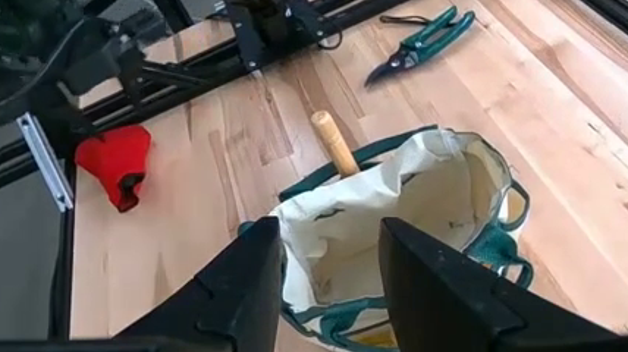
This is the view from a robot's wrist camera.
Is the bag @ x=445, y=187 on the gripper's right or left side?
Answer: right
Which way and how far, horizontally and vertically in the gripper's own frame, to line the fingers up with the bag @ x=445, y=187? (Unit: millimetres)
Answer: 116 mm right, then 111 mm down
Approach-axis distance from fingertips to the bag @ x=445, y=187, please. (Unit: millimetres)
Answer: 265 mm
